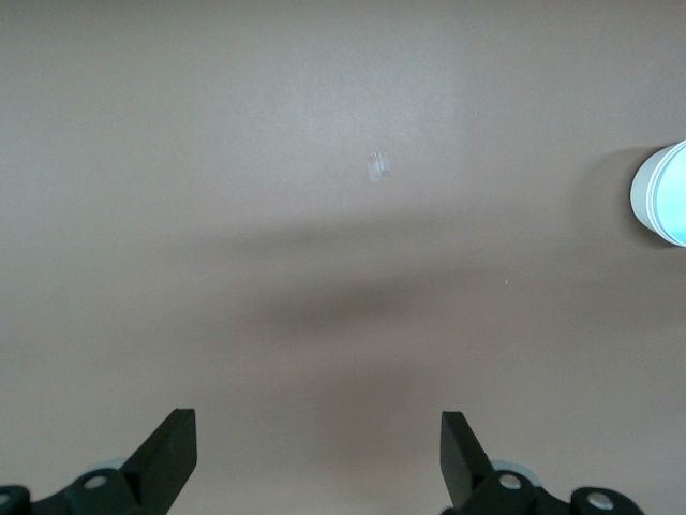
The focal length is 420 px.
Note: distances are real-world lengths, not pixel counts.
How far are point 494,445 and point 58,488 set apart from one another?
1.953ft

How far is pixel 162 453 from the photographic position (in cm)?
12.3

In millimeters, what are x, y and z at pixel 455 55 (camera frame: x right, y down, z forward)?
(117, -222, 444)

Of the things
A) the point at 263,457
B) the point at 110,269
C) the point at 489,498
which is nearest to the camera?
the point at 489,498

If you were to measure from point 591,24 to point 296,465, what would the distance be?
2.072ft

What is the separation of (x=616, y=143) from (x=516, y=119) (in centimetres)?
12.0

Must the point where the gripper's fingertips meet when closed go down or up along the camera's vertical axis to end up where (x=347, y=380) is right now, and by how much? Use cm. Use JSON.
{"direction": "down", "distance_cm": 8.8}

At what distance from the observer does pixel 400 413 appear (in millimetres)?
540

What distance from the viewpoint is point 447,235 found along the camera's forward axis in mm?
488

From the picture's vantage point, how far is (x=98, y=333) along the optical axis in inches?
20.26

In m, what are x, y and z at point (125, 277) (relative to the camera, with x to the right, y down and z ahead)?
(-0.266, 0.018, 0.499)

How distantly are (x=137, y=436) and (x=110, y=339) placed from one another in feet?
0.454

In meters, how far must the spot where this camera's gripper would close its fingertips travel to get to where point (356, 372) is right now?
0.372

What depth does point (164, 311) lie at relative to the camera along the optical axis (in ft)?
1.667

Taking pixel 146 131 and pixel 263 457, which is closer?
pixel 146 131

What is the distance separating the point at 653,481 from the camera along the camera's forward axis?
564 mm

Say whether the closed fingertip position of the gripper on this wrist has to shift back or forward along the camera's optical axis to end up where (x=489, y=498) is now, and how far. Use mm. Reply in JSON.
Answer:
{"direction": "back", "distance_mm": 66}

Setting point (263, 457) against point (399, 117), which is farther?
point (263, 457)

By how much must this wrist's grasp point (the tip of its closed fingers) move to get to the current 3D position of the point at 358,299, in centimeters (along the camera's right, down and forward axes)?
(2.5, -1.7, 34.1)

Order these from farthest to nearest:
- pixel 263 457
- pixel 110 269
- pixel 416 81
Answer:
pixel 263 457 > pixel 110 269 > pixel 416 81

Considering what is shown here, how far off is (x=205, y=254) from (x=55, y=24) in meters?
0.285

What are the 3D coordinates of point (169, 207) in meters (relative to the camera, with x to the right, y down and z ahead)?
(-0.205, -0.063, 0.480)

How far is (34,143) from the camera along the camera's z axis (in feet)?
1.519

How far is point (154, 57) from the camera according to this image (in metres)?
0.443

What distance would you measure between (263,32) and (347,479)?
0.560 metres

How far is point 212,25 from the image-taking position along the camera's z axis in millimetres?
436

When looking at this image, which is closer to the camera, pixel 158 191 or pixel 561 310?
pixel 158 191
